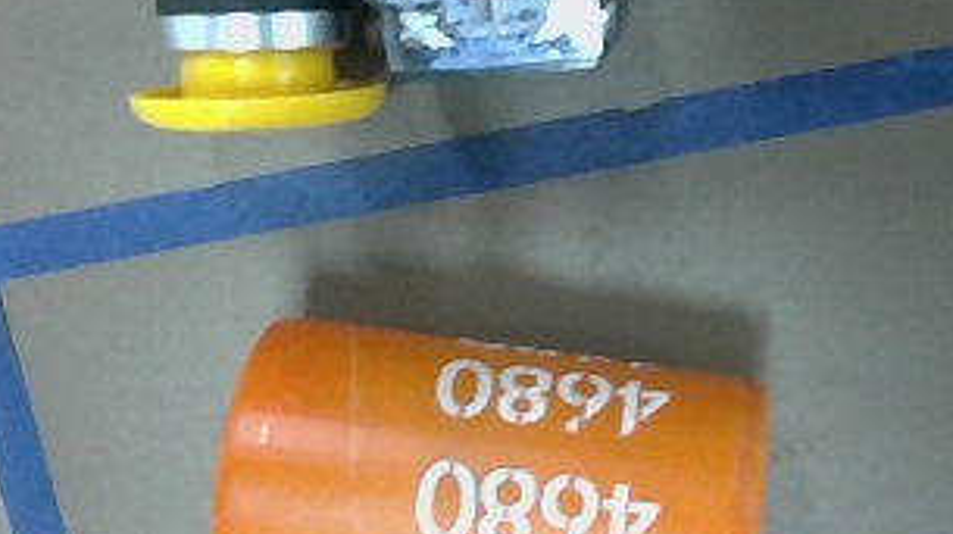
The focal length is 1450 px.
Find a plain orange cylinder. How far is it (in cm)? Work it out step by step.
Position in the image: (517, 494)
Edge pixels: (223, 457), (759, 527)
Size in the image = √((759 − 223)² + (527 − 457)²) = 541 px
Actual size ≈ 7.9 cm
Distance = focal length × actual size / size in the image = 1450 × 7.9 / 541 = 21.2 cm
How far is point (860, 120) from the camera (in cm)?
24.3
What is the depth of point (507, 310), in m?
0.25
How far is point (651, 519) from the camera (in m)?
0.21
